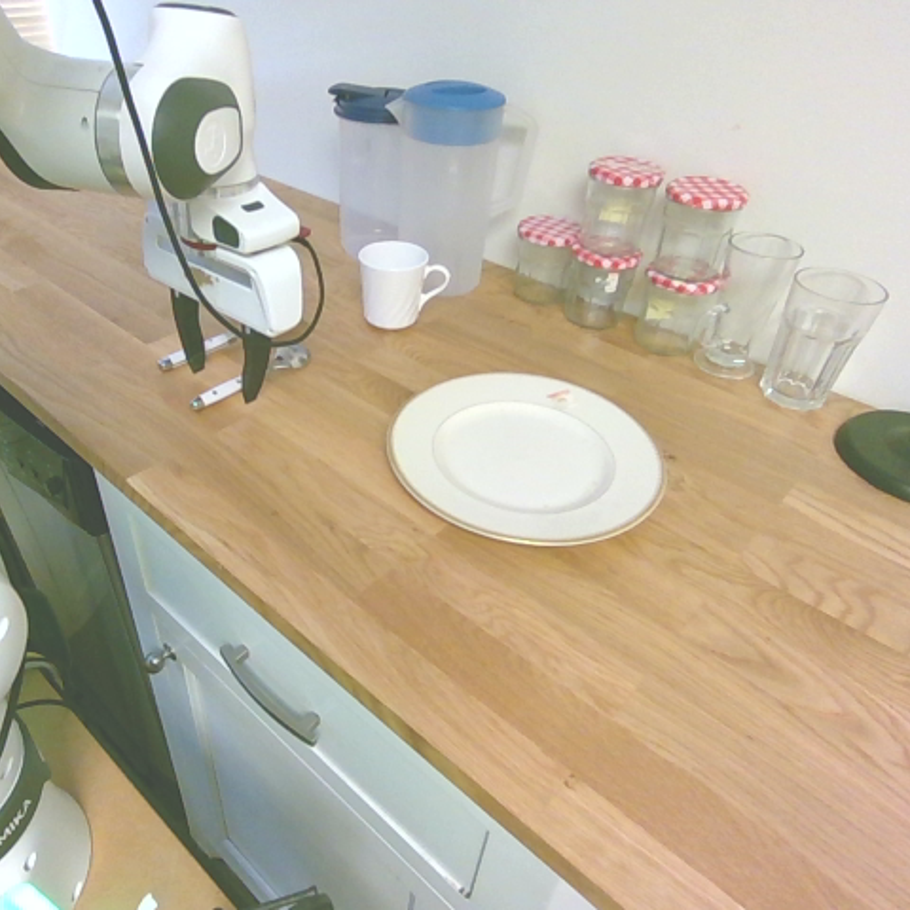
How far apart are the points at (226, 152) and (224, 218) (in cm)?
6.7
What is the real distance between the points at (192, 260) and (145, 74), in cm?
20.5
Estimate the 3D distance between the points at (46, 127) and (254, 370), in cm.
28.3
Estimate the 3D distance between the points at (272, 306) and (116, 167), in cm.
17.2
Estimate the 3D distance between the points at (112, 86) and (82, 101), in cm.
2.5
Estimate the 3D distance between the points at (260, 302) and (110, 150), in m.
0.181
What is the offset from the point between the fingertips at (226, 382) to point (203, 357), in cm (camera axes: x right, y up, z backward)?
-2.7, 2.8, -1.6
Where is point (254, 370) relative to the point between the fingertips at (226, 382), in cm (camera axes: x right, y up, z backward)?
3.7, 0.6, 5.4
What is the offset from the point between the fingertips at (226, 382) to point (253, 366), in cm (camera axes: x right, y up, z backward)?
3.6, 0.9, 6.0
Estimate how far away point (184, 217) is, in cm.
65.0
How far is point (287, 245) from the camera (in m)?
0.662
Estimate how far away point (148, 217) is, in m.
0.728
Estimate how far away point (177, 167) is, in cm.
53.5
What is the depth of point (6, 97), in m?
0.521
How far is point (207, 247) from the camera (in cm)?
67.6
